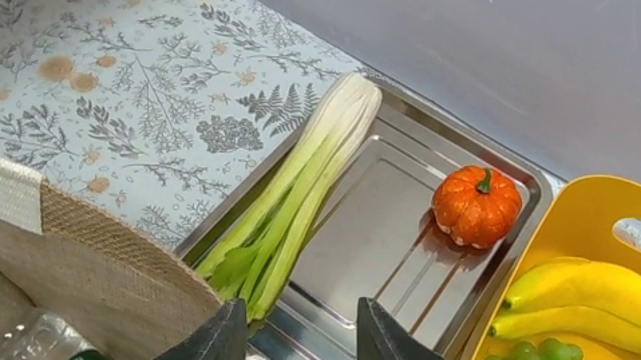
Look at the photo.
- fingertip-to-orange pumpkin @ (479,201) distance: 0.373 meters.
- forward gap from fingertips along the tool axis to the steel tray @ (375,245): 0.247 meters.
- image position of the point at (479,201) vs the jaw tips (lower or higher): Higher.
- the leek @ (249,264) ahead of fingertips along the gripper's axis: 0.206 meters.
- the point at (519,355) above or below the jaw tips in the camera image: Below.
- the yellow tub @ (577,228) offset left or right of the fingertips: Right 0.240 meters.
